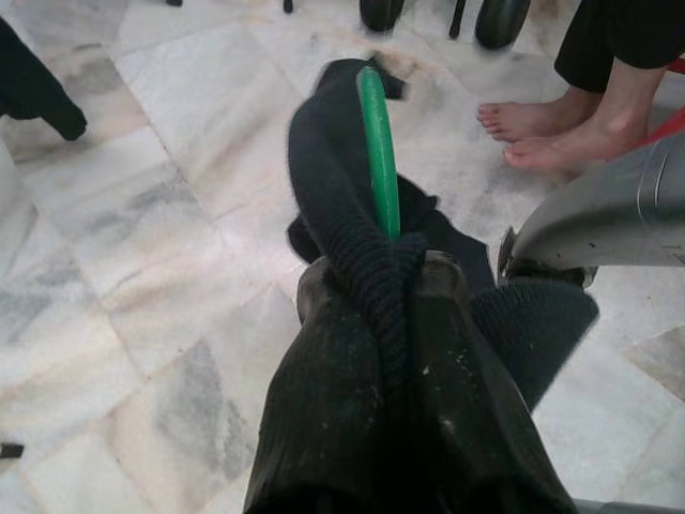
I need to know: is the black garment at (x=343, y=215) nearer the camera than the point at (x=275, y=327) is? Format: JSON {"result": true}
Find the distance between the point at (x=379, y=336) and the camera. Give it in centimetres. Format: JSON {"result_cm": 6.4}
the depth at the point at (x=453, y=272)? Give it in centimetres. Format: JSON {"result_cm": 8.4}
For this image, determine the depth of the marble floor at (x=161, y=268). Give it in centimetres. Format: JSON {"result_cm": 84.2}
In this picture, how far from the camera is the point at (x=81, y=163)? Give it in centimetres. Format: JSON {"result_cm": 92.3}
